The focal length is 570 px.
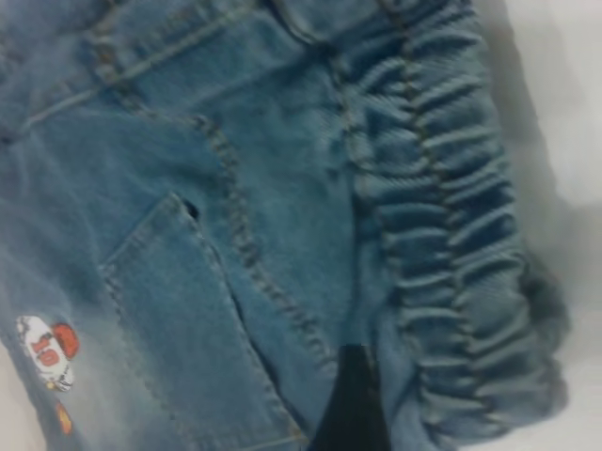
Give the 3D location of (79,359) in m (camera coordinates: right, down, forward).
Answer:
(-0.139, 0.082, 0.371)

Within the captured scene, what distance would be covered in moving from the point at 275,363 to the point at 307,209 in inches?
2.85

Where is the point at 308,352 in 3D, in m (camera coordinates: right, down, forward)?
(0.005, 0.045, 0.212)

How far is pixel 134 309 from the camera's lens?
304mm

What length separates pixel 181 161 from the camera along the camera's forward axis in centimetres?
22.4

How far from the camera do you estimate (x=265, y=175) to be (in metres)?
0.20

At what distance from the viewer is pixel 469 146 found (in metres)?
0.15

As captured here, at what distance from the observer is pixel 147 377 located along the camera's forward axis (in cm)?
32.4

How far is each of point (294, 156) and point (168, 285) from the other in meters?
0.11

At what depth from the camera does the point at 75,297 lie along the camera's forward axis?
0.33m

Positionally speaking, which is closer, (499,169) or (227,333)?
(499,169)

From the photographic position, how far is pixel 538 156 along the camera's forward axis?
17.1 centimetres

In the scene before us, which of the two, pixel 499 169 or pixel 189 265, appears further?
pixel 189 265

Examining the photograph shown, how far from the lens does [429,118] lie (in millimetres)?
153

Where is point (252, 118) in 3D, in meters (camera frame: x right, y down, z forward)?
(-0.015, -0.039, 0.195)

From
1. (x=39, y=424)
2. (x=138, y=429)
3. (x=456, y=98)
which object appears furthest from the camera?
(x=39, y=424)

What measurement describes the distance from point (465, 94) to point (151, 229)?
15.7 cm

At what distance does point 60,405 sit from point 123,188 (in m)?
0.24

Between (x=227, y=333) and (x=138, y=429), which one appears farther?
(x=138, y=429)

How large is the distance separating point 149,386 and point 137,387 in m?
0.01

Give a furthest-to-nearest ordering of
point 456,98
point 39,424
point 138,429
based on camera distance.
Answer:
point 39,424 → point 138,429 → point 456,98

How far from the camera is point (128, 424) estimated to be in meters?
0.36

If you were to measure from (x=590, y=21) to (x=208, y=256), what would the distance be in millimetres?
156
